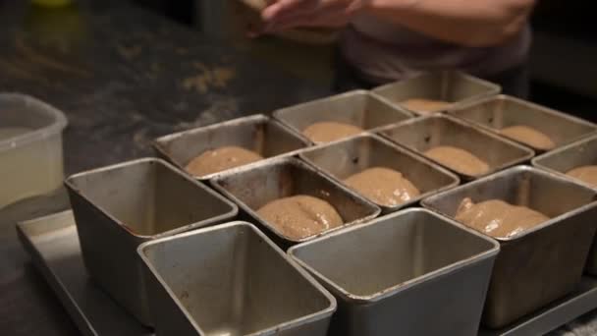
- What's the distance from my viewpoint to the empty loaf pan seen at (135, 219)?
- 1.31 m.
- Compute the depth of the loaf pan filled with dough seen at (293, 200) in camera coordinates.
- 1.29 m.
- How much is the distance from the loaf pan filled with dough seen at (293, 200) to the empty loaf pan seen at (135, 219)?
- 0.19 m.
